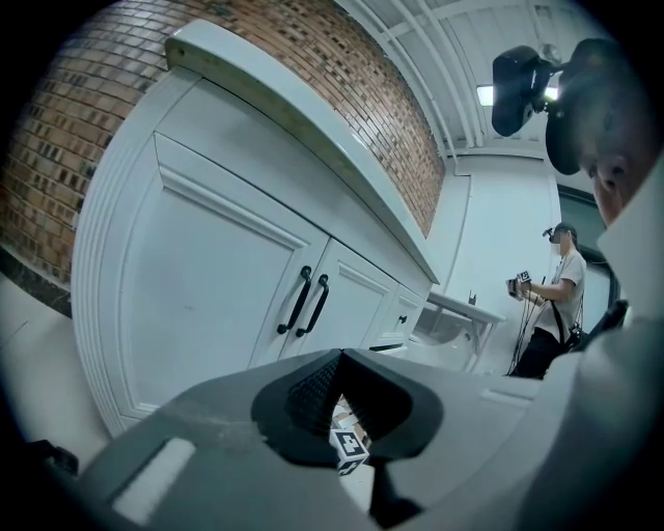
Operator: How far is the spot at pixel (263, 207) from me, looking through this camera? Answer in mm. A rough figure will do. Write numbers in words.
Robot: One hundred eighty-four millimetres
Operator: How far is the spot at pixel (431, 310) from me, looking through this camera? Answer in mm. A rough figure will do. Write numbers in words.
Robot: One thousand three hundred twenty-nine millimetres
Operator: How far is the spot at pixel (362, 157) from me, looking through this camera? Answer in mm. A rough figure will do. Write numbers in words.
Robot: Two hundred five millimetres
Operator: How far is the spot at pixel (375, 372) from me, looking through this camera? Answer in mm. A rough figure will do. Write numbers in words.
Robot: Seventy-three millimetres
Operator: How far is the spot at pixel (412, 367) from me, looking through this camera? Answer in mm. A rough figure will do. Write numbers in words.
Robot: Seventy-four millimetres
